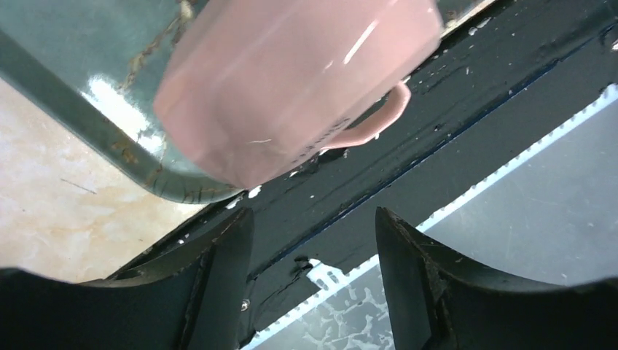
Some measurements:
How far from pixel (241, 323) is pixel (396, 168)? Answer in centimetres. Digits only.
17.9
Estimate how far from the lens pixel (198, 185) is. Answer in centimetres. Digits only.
19.9
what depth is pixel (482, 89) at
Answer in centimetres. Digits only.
23.0
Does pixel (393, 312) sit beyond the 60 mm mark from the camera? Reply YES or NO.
YES
